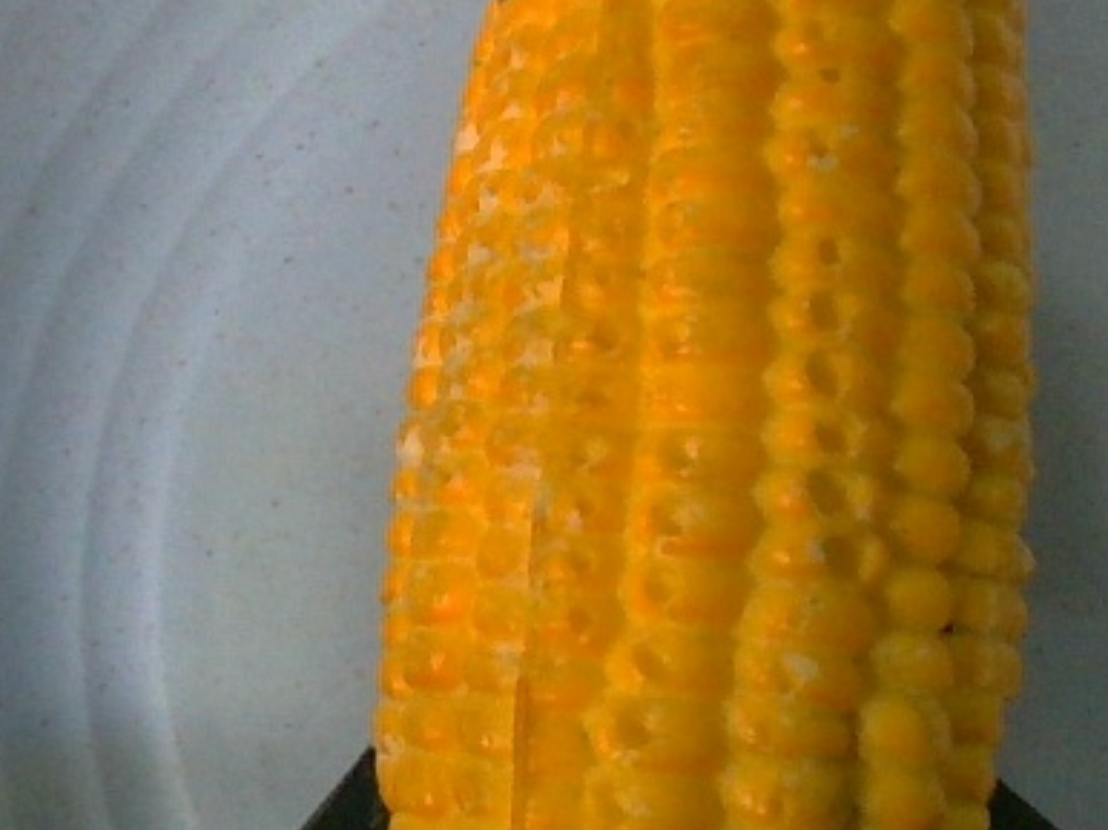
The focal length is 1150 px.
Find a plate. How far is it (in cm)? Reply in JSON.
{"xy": [38, 300], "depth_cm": 11.9}
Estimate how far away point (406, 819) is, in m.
0.075
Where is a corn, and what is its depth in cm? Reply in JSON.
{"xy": [704, 610], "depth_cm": 6.9}
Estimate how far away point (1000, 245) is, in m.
0.080
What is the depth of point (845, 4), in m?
0.079
